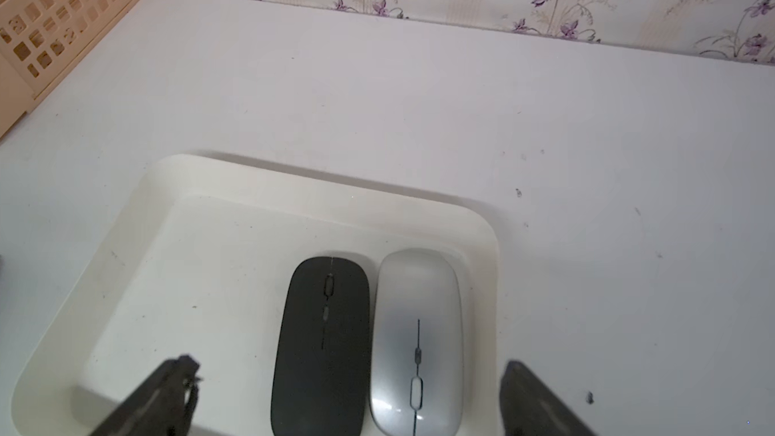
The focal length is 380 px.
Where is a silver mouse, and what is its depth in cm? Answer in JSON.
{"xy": [419, 322], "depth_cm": 25.0}
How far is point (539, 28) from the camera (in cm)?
48.2
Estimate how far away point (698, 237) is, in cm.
30.0
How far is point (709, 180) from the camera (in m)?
0.330
